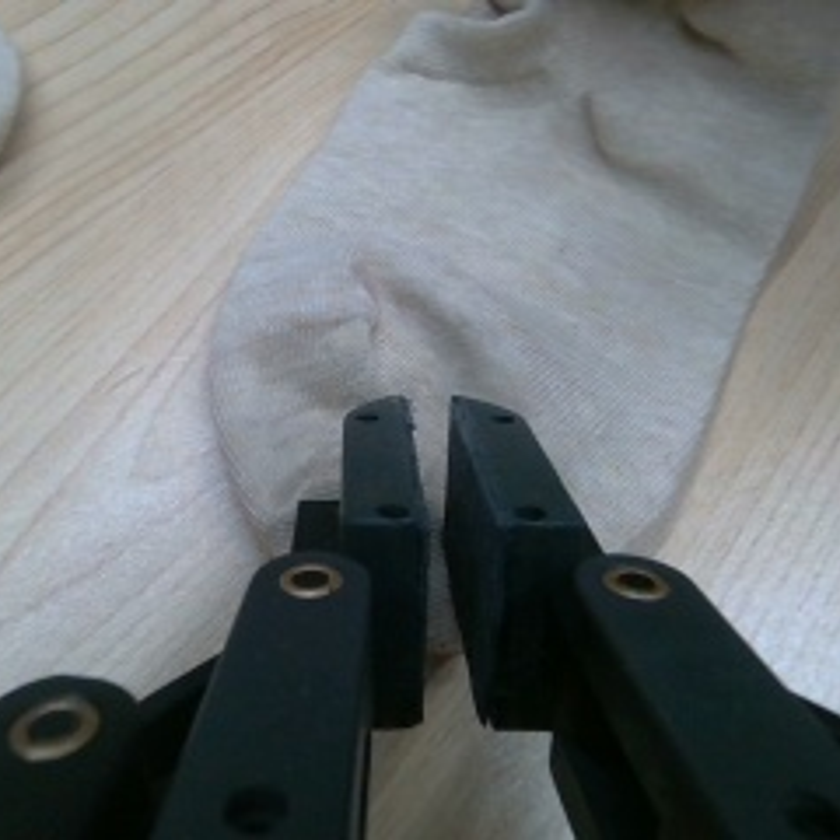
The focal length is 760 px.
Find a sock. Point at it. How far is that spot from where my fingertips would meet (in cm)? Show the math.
Where the fingertips would meet: at (418, 471), depth ≈ 11.4 cm
Sock: at (509, 253), depth ≈ 13.5 cm
Forward = object depth − fingertip depth = 13.5 − 11.4 = 2.1 cm
Right of the fingertips ≈ 1.8 cm
Down from the fingertips ≈ -3.7 cm
Total distance = √(forward² + right² + down²) = √(2.1² + 1.8² + (-3.7)²) = 4.6 cm
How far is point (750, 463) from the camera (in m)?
0.12
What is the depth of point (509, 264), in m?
0.13
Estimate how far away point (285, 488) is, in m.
0.10
